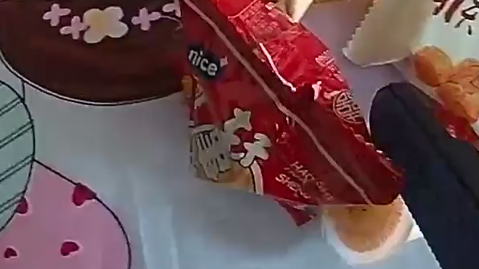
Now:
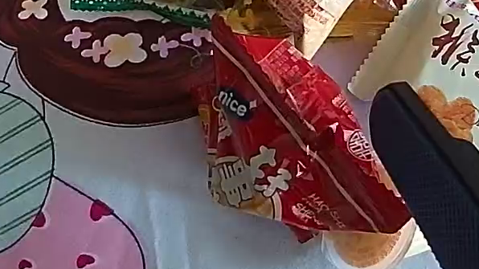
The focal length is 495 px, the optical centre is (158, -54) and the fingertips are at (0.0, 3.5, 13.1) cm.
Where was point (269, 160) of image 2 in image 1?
[245, 123]
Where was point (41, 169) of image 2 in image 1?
[22, 153]
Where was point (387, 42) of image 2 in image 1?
[385, 1]
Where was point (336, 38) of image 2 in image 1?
out of view
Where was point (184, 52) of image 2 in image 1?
[166, 24]
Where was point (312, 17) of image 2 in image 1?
out of view
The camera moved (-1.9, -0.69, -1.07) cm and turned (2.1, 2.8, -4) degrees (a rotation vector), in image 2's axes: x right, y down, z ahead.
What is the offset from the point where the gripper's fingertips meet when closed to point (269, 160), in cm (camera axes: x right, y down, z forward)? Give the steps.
In image 1: (245, 123)
Lens distortion: too large to triangulate
Depth ≈ 12.2 cm
Right of the camera ≈ 3.0 cm
Down from the camera ≈ 5.8 cm
From the fingertips = (right, down, depth) - fingertips = (3.0, 5.8, 12.2) - (0.0, 3.5, 13.1) = (3.0, 2.3, -0.9) cm
Is that point where the fingertips would close? no
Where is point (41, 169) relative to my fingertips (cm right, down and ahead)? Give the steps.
In image 1: (22, 153)
Lens distortion: noticeable, but triangulation still works here
With the camera's turn undone = (22, 153) rotated by (-2.1, -2.8, 4) degrees = (-22, 167)
Parallax in x = -22 - 41 = -63 px
Pixels from centre = -22 - 158 = -180 px
Depth = (focal length × move right - pixels from centre × move ahead) / parallax = (495 × (-1.9) - (-180) × (-1.07)) / (-63) = (-940.5 - 192.6) / (-63) = -1133.1 / (-63) = 18.0 cm
Right of the camera ≈ -4.7 cm
Down from the camera ≈ 8.9 cm
From the fingertips = (right, down, depth) - fingertips = (-4.7, 8.9, 18.0) - (0.0, 3.5, 13.1) = (-4.7, 5.4, 4.9) cm
Is that point where the fingertips would close? no
